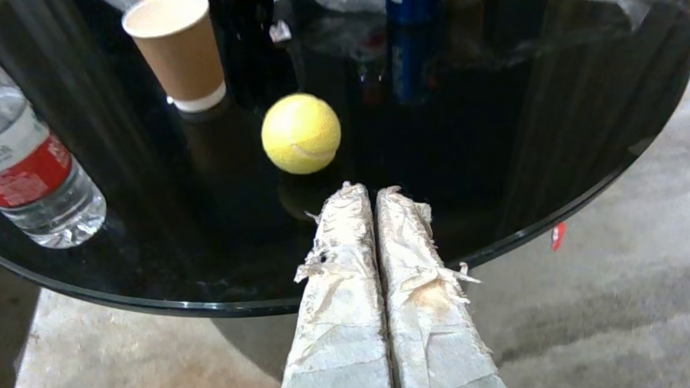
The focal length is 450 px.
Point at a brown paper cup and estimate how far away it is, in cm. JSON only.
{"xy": [167, 24], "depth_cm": 40.7}
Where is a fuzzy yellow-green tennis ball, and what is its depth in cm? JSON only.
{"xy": [301, 124], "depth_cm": 35.3}
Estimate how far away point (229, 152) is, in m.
0.429
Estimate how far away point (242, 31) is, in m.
0.537
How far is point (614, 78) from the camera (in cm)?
42.6
